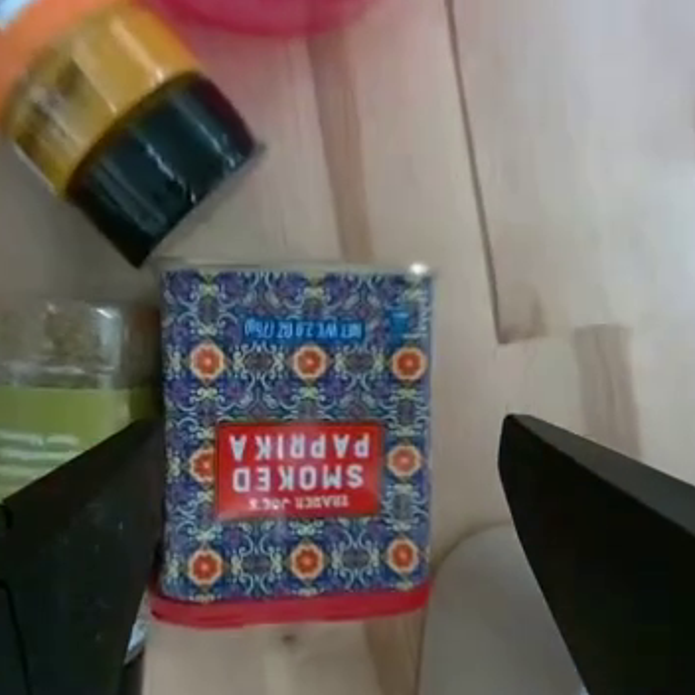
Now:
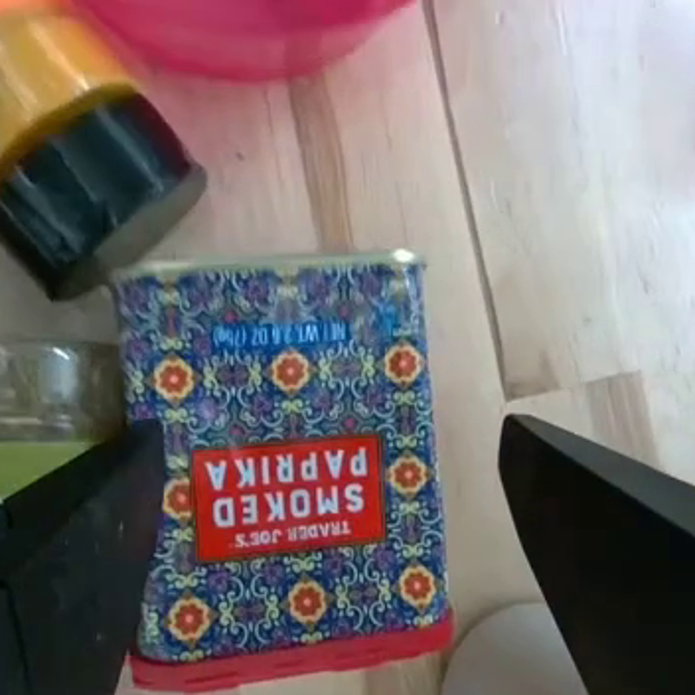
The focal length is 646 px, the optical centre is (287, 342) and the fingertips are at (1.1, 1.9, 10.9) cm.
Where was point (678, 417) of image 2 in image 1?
[657, 367]
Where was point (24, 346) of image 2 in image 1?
[71, 305]
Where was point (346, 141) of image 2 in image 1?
[360, 94]
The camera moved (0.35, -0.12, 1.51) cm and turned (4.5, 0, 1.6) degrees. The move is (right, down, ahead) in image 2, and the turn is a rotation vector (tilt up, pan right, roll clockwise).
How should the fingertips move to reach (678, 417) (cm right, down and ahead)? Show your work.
Same point in image 1: (657, 367)
Lens distortion: small
With the camera's turn undone = (657, 367) rotated by (-4.5, 0, -1.6) degrees = (660, 408)
Parallax in x = 660 - 678 = -18 px
Pixels from centre = 660 - 287 = 373 px
Depth = (focal length · move right - pixels from centre · move ahead) / parallax = (646 · 0.35 - 373 · 1.51) / (-18) = (226.1 - 563.23) / (-18) = -337.13 / (-18) = 18.7 cm
Right of the camera = (x - centre x) · depth / focal length = (678 - 287) · 18.7 / 646 = 11.3 cm
Down from the camera = (y - centre y) · depth / focal length = (417 - 342) · 18.7 / 646 = 2.2 cm
Offset = (right, down, depth) - fingertips = (11.3, 2.2, 18.7) - (1.1, 1.9, 10.9) = (10.2, 0.3, 7.8) cm
Would the fingertips close on that exact spot? no
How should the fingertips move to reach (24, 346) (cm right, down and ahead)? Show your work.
Same point in image 1: (71, 305)
Lens distortion: small
With the camera's turn undone = (71, 305) rotated by (-4.5, 0, -1.6) degrees = (71, 362)
Parallax in x = 71 - 24 = 47 px
Pixels from centre = 71 - 287 = -216 px
Depth = (focal length · move right - pixels from centre · move ahead) / parallax = (646 · 0.35 - (-216) · 1.51) / 47 = (226.1 - (-326.16)) / 47 = 552.26 / 47 = 11.8 cm
Right of the camera = (x - centre x) · depth / focal length = (24 - 287) · 11.8 / 646 = -4.8 cm
Down from the camera = (y - centre y) · depth / focal length = (346 - 342) · 11.8 / 646 = 0.1 cm
Offset = (right, down, depth) - fingertips = (-4.8, 0.1, 11.8) - (1.1, 1.9, 10.9) = (-5.9, -1.8, 0.9) cm
Would the fingertips close on that exact spot? no
